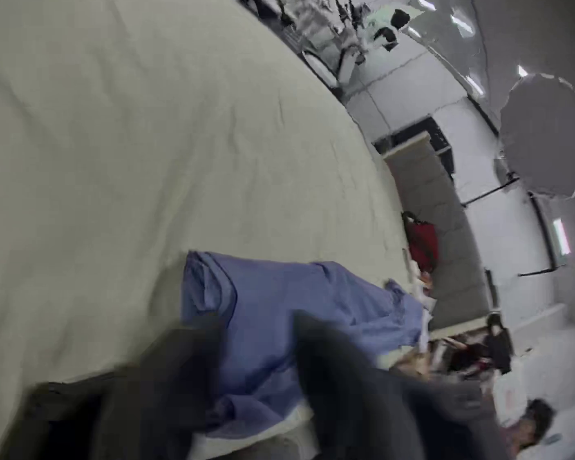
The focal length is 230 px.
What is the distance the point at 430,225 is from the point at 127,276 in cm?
129.6

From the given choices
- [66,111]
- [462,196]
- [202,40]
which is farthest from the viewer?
[462,196]

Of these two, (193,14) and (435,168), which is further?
(435,168)

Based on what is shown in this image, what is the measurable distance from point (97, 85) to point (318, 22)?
13.701 ft

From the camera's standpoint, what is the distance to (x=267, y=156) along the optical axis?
0.306 metres

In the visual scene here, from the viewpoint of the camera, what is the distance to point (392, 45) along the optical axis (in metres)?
1.818

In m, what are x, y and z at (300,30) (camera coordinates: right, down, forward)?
(0.353, -3.551, 3.160)

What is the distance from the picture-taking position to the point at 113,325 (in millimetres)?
108

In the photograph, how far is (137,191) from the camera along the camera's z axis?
14.8 centimetres

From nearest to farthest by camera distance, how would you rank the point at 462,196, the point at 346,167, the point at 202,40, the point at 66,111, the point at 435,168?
the point at 66,111, the point at 202,40, the point at 346,167, the point at 435,168, the point at 462,196

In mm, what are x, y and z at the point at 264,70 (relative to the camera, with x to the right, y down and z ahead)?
(-43, -359, 441)

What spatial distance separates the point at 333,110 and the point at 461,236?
3.004ft

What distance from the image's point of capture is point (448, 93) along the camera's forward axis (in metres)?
2.182

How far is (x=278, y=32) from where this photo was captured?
9.253ft

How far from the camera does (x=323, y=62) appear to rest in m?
2.222

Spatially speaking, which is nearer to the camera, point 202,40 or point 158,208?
point 158,208

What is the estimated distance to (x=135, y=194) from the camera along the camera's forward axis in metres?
0.146

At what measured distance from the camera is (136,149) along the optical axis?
156 millimetres

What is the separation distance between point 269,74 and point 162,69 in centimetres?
31.7

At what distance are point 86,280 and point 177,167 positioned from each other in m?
0.123

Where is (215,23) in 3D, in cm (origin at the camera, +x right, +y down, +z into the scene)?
(-14.6, -46.4, 36.3)

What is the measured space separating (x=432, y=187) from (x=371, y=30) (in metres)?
1.963

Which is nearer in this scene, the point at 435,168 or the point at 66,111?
the point at 66,111
